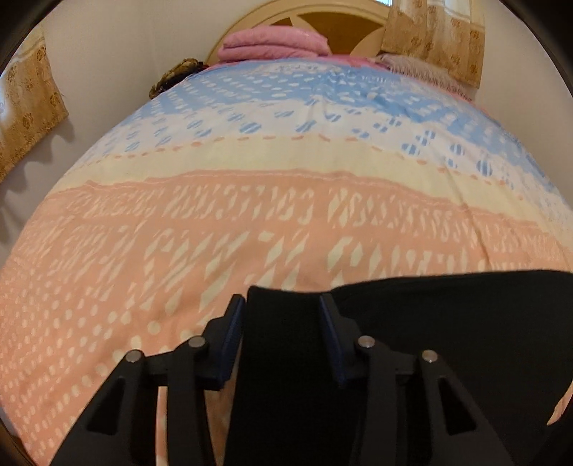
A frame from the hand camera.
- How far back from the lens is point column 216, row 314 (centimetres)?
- The depth is 12.1 cm.
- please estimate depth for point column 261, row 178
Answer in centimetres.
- Approximately 19.0 cm.
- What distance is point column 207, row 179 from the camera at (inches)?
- Depth: 7.7 in.
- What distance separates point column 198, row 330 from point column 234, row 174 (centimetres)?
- It comes to 14.3 cm.
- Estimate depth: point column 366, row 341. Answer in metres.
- I'd say 0.072 m.
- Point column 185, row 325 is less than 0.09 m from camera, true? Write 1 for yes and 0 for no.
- 0
